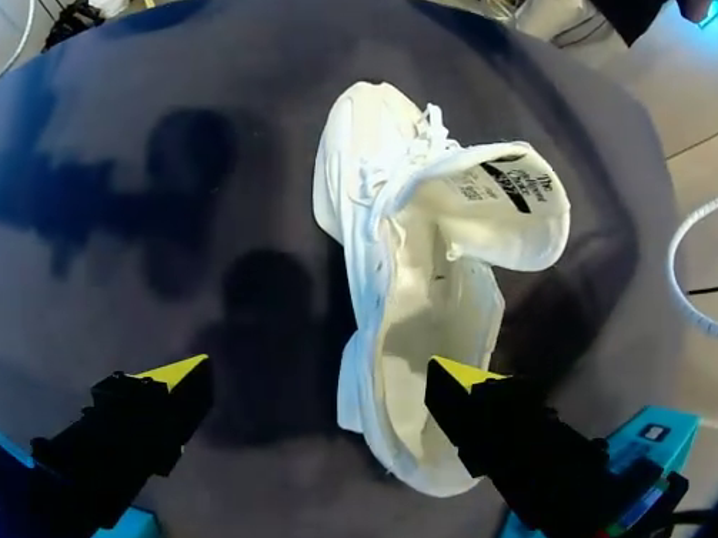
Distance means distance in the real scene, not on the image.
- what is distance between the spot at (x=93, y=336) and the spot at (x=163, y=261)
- ~110 mm
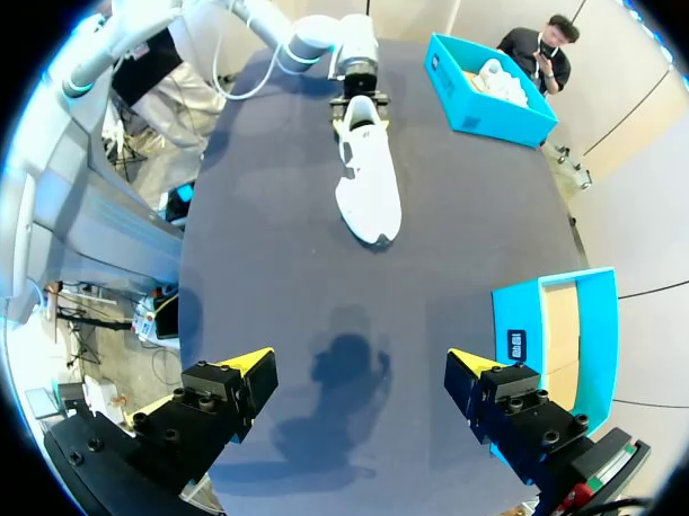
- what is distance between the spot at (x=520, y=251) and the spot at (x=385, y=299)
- ~325 mm
